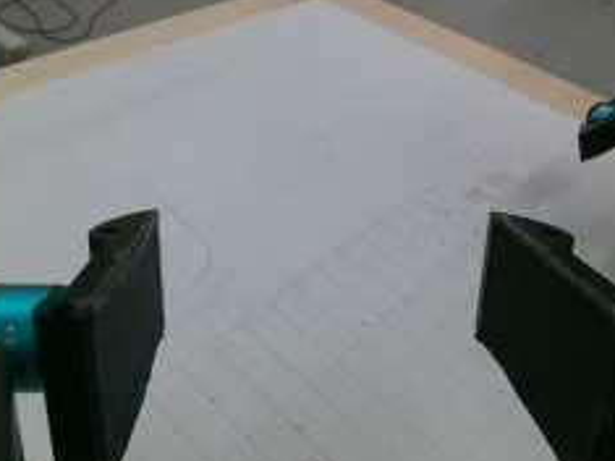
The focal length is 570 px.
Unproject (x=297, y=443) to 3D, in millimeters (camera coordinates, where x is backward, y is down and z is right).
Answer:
(-247, 92, -5)

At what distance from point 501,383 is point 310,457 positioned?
10.5 centimetres

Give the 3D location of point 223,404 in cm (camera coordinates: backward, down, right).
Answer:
(-25.4, 7.8, -3.8)

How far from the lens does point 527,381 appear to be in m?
0.092

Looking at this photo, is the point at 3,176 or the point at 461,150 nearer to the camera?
the point at 3,176

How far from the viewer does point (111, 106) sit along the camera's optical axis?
40.7 cm

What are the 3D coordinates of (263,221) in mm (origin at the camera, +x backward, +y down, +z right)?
(-343, -6, -27)

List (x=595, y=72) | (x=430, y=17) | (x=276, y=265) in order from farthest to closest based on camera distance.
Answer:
(x=430, y=17), (x=595, y=72), (x=276, y=265)

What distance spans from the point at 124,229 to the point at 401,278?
248 mm

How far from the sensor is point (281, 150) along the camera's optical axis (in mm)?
398

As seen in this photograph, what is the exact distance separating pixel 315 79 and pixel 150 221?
0.397 meters

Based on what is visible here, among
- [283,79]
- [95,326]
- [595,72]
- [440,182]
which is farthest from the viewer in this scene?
[595,72]

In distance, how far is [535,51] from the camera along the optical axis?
6.858ft

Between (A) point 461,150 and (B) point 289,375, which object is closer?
(B) point 289,375

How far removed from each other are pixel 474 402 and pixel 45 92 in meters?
0.356

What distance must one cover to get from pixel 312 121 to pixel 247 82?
0.071 metres

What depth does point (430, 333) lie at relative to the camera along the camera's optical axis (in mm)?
302

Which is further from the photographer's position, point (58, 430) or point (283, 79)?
point (283, 79)

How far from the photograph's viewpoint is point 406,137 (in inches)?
16.97

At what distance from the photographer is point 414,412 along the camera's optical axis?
267 mm

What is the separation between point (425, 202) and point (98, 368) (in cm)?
32.8

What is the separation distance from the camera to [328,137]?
41.6cm

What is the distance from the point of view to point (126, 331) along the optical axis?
0.268 ft
